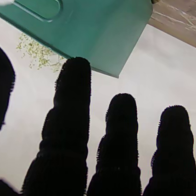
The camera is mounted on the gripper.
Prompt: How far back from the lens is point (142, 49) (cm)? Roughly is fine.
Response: Estimated at 64 cm.

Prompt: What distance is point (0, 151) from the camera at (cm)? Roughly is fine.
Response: About 80 cm.

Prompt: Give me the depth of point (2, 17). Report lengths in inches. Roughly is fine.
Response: I'd estimate 11 in.

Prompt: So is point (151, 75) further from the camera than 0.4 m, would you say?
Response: yes

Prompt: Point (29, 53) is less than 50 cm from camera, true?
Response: no

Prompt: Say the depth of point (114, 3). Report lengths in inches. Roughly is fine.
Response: Roughly 12 in.

